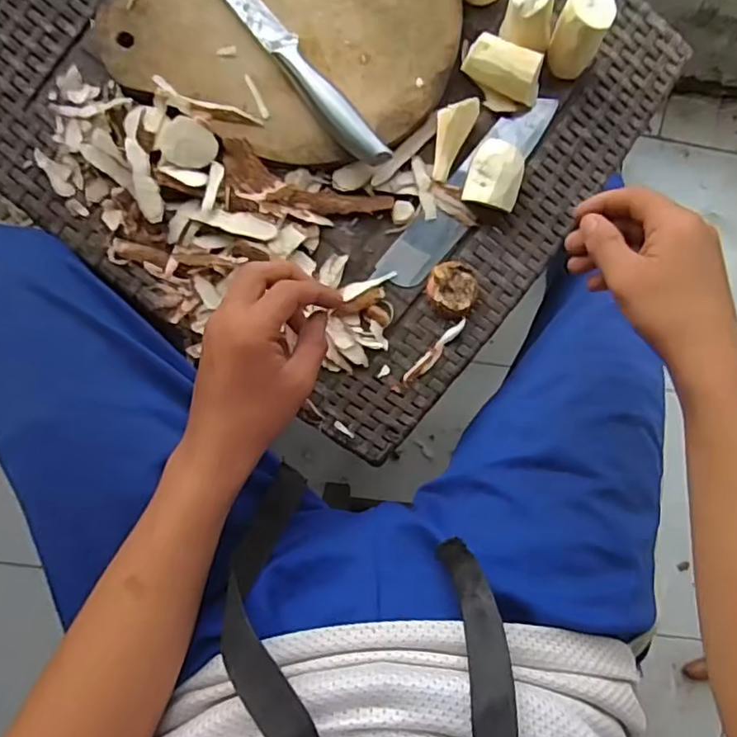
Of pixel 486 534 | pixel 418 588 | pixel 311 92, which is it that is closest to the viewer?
pixel 418 588

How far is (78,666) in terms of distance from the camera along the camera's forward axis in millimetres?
311

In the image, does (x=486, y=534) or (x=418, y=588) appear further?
(x=486, y=534)

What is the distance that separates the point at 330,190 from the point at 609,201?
0.218 meters

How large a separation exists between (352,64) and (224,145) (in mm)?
116

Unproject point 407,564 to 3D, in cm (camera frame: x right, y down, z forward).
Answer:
(2.6, 12.6, 36.4)

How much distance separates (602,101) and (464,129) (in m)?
0.122

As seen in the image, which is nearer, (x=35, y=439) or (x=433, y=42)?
(x=35, y=439)

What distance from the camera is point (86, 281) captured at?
1.478 feet

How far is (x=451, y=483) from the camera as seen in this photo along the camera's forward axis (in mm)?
436

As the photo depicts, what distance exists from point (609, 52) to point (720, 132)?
575 millimetres

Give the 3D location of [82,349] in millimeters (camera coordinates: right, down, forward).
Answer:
(-189, -10, 418)

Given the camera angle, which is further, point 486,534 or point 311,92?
point 311,92

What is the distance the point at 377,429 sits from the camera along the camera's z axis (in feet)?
1.561

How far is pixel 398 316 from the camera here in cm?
48.0

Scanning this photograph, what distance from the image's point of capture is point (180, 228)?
18.77 inches

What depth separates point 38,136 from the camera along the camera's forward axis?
1.595 feet

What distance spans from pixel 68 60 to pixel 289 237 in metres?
0.212

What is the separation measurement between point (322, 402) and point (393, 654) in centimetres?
21.2

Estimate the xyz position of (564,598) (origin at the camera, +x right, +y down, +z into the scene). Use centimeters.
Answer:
(12.7, 14.9, 35.6)

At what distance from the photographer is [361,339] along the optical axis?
47.3 centimetres

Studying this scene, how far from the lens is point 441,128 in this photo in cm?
46.8

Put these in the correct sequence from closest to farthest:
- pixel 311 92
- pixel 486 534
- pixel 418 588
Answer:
pixel 418 588 < pixel 486 534 < pixel 311 92
